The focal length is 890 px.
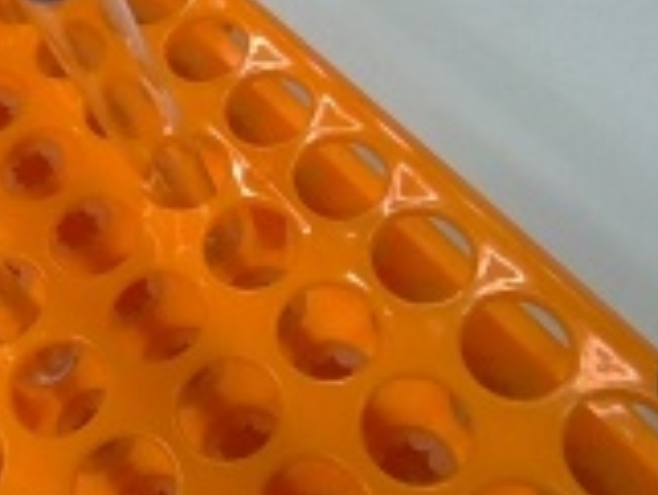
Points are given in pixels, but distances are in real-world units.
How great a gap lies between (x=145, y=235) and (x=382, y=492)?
0.064 metres

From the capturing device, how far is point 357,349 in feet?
0.552

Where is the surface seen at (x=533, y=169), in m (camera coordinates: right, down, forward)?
(0.050, -0.020, 0.235)

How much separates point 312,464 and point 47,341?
0.054 meters

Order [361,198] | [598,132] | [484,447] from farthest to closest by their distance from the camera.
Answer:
[598,132] > [361,198] > [484,447]

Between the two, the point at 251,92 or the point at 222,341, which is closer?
the point at 222,341

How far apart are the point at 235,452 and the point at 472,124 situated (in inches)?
4.68

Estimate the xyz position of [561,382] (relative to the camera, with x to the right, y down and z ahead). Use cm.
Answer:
(3.7, 2.2, 16.1)

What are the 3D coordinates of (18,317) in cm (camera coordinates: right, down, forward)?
(-6.0, 1.4, 16.8)

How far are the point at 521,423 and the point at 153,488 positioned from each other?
0.204ft

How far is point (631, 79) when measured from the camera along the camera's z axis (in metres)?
0.247

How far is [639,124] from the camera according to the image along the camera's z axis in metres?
0.240

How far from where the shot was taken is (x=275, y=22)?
0.198 meters

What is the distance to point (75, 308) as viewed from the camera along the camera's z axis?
0.547ft

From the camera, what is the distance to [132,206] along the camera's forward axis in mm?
177

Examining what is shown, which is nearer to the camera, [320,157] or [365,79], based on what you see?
[320,157]

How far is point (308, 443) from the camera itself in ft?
0.511

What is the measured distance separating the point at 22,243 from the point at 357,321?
6.8 centimetres

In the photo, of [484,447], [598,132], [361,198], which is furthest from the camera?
[598,132]

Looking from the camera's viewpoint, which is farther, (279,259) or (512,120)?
(512,120)

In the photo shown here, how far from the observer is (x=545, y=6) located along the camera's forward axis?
25.9 centimetres

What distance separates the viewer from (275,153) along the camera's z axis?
0.592 feet
